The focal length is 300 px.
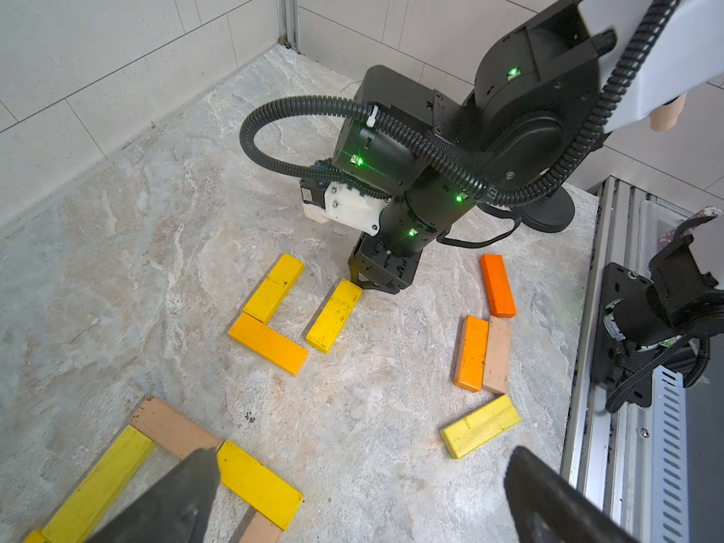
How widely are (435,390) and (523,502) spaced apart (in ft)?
0.928

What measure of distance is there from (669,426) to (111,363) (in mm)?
644

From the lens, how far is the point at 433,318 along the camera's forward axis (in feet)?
1.290

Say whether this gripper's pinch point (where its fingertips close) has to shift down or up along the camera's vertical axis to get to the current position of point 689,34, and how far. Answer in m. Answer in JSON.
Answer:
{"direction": "up", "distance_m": 0.161}

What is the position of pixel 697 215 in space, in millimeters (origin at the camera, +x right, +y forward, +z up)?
(616, 562, 96)

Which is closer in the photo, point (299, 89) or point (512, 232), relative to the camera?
point (512, 232)

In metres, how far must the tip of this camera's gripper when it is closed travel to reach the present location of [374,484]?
0.248

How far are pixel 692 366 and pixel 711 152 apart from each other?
0.357 m

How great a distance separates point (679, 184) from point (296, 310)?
0.720 metres

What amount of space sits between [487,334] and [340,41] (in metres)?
0.632

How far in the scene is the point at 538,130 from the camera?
0.179m

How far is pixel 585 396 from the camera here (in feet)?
1.214

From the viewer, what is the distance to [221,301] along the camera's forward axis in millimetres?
366

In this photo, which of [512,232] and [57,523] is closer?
[57,523]

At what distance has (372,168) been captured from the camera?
0.718ft

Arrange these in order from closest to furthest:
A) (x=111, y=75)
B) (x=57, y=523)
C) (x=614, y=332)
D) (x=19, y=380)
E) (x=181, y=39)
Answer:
(x=57, y=523)
(x=19, y=380)
(x=614, y=332)
(x=111, y=75)
(x=181, y=39)

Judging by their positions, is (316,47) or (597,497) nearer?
(597,497)

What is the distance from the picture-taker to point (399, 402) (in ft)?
1.102

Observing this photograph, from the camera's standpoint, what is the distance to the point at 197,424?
30.0cm

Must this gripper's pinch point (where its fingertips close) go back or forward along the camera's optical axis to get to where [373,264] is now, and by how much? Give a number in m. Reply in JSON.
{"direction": "forward", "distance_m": 0.225}

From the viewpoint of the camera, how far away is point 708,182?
1.787ft

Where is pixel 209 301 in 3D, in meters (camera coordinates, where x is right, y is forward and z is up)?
(-0.184, 0.364, -0.034)

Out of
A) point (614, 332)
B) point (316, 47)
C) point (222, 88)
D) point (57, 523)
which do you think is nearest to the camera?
point (57, 523)

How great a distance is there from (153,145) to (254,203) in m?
0.188

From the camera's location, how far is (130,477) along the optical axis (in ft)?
0.887

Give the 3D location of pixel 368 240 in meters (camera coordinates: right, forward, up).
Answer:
(0.007, 0.322, 0.029)

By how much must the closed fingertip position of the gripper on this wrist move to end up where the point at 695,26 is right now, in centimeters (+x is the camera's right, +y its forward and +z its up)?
(15.8, 5.5, 16.2)
